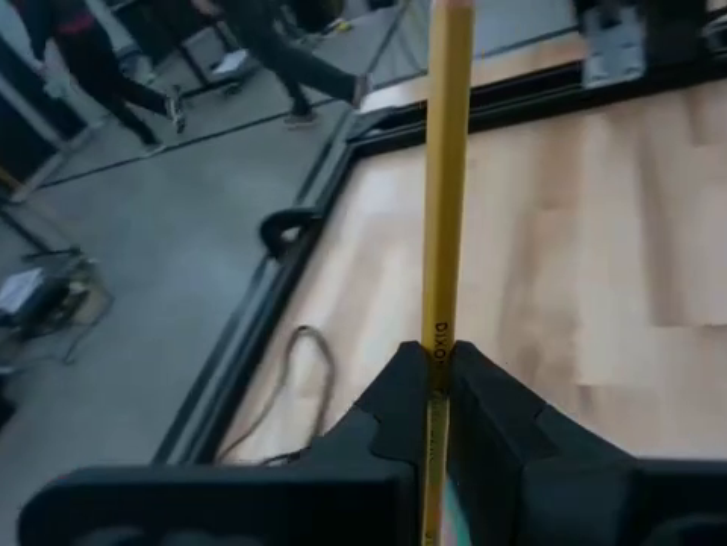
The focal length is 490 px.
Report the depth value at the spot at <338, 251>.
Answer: 52 cm
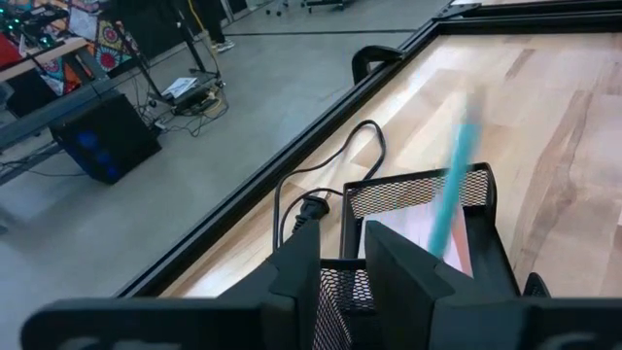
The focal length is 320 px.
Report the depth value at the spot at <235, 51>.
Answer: 391 cm
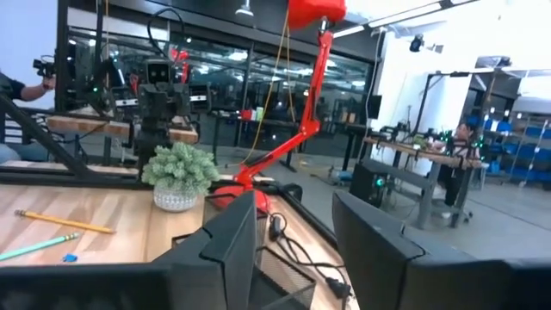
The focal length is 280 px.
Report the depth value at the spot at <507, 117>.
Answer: 489 cm
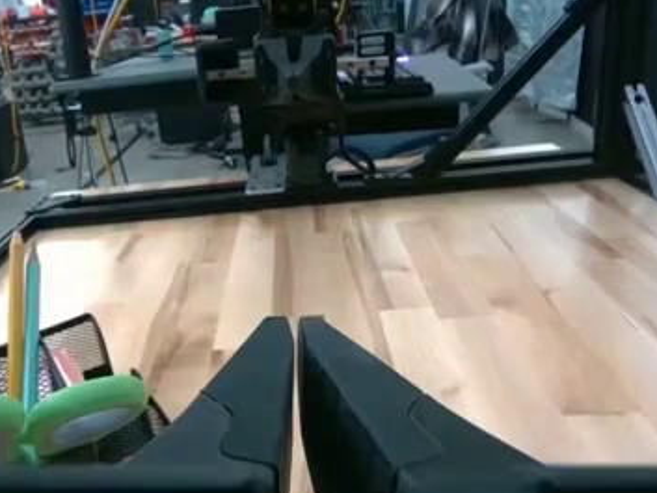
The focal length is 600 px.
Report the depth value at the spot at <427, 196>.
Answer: 78 cm
